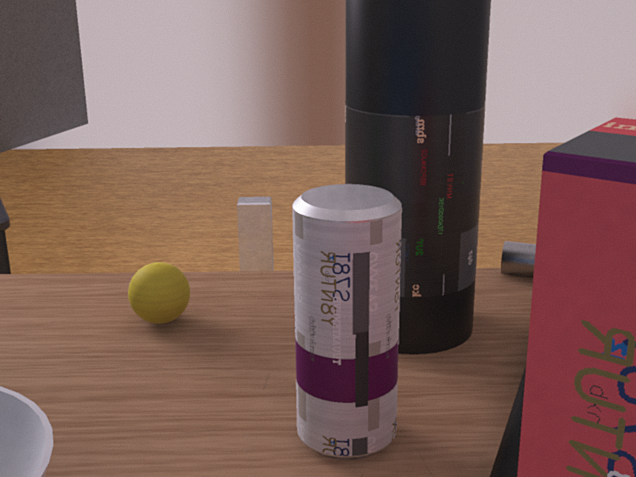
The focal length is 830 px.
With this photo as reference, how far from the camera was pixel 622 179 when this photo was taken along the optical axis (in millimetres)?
189

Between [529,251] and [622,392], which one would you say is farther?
[529,251]

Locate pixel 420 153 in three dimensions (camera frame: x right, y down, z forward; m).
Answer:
(0.061, -0.051, 0.493)

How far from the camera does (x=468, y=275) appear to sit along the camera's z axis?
1.764 feet

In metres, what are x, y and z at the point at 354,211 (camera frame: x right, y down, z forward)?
(0.017, -0.013, 0.383)

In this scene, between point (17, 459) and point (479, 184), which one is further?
point (479, 184)

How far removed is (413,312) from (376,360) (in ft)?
0.407

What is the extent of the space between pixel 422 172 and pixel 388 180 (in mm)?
21

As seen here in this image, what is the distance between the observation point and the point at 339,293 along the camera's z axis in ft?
1.288

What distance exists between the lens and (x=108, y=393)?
493 mm

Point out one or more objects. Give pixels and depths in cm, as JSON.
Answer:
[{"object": "ball", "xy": [159, 292], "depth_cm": 56.2}, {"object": "can", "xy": [347, 318], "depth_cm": 39.7}]

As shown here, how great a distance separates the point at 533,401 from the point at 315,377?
204mm

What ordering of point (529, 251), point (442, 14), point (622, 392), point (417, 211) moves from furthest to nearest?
point (529, 251), point (417, 211), point (442, 14), point (622, 392)

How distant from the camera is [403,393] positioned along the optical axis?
0.491 meters

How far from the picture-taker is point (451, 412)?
0.470 metres

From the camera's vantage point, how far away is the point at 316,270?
394 millimetres

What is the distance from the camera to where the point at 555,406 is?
0.707 ft

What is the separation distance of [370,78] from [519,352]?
0.201 meters
